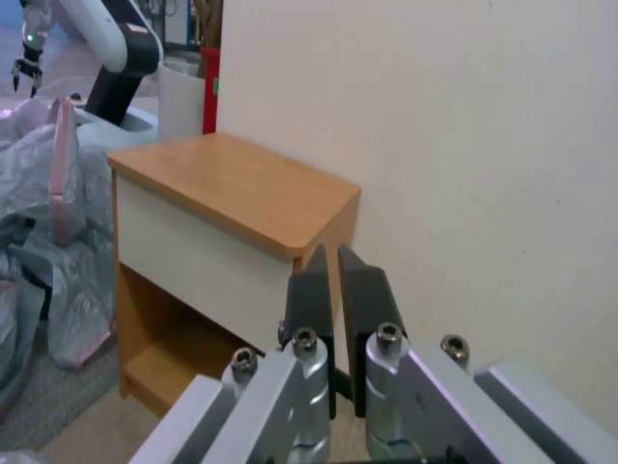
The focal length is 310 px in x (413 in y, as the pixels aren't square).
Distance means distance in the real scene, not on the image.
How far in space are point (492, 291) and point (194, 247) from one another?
65.2cm

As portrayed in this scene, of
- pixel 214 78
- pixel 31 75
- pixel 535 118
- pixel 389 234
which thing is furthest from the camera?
pixel 31 75

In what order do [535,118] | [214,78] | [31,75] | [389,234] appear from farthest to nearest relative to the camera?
[31,75]
[214,78]
[389,234]
[535,118]

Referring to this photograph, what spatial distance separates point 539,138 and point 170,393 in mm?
869

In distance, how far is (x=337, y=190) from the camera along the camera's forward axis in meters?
0.706

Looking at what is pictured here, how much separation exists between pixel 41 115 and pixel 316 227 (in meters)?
0.991

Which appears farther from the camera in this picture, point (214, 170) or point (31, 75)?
point (31, 75)

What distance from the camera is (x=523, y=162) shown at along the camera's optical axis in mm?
630

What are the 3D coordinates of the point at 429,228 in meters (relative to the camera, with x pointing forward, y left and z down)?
(0.737, -0.278, -0.004)

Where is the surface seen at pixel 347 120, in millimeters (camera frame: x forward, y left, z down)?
(743, -88, -197)

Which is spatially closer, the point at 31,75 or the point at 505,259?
the point at 505,259

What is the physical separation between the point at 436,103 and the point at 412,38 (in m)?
0.112

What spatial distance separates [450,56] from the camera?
0.631 m

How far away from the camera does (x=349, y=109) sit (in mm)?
737

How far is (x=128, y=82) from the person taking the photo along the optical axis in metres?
1.553

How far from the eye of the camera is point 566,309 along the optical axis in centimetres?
66.8

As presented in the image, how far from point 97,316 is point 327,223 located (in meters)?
0.669

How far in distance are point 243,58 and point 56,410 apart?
0.752 m

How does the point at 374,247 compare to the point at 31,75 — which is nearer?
the point at 374,247

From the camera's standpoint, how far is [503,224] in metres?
0.674

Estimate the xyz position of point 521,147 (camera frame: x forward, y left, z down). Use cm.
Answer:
(62.4, -42.3, -12.5)

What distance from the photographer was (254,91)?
0.817 meters

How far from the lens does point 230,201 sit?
1.737ft
